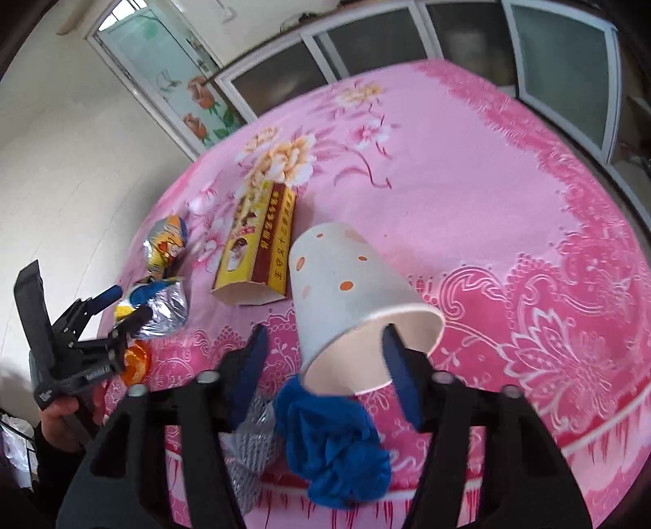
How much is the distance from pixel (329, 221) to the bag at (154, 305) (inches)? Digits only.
7.4
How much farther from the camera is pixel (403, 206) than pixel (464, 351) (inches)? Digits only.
3.0
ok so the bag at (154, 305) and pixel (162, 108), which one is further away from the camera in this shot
pixel (162, 108)
